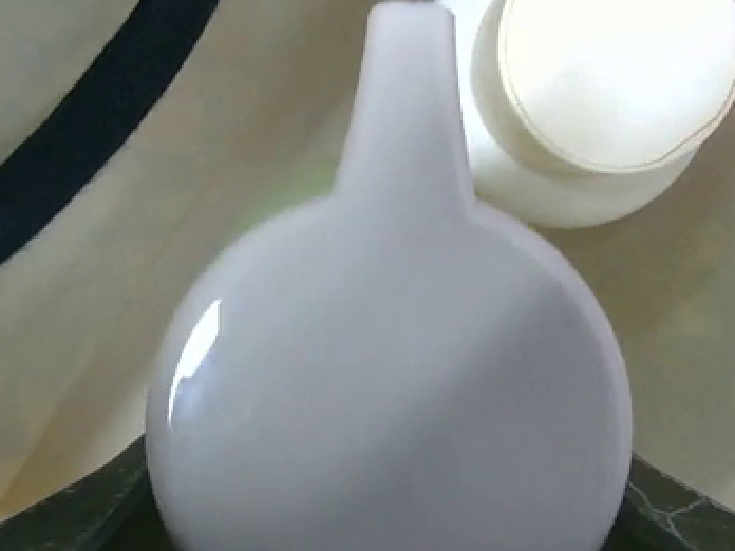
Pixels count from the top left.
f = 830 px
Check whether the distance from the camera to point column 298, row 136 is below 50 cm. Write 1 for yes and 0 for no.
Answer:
1
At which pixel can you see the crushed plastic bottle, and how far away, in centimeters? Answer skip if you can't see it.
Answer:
skip
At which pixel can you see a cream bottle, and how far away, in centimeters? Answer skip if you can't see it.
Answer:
column 605, row 60, 15 cm
